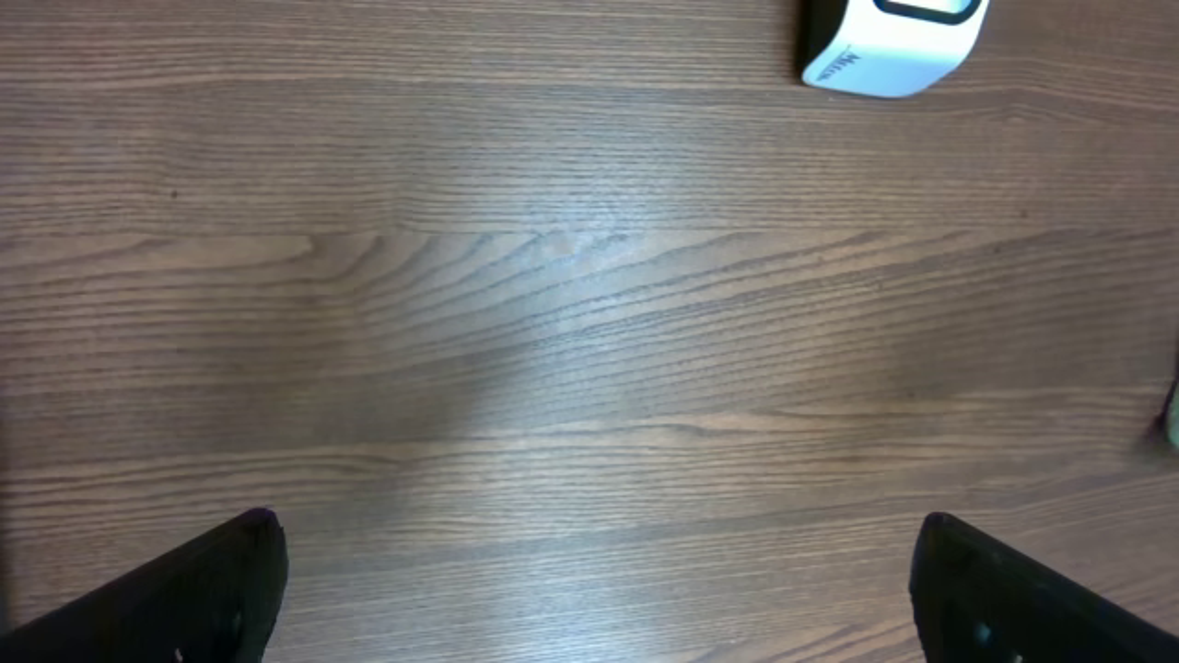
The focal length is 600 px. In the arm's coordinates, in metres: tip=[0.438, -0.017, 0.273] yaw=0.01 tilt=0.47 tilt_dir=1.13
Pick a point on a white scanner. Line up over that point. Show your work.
White scanner: at (887, 45)
Where the gripper would land: (492, 369)
Error right in the picture ≈ 0.223 m
Error up in the picture ≈ 0.193 m
Picture right, in the arm's axes = (cos(yaw), sin(yaw)) = (cos(0.01), sin(0.01)) = (1.000, 0.010)
Picture up, in the arm's axes = (-sin(yaw), cos(yaw)) = (-0.010, 1.000)
Move = error right · picture right + error up · picture up = 0.223 · (1.000, 0.010) + 0.193 · (-0.010, 1.000) = (0.221, 0.195) m
Goal = tip + move = (0.438, -0.017) + (0.221, 0.195) = (0.659, 0.178) m
Distance to move = √(0.221² + 0.195²) = 0.295 m
Lined up before moving (within 0.02 m)? 0.295 ≥ 0.02, so no
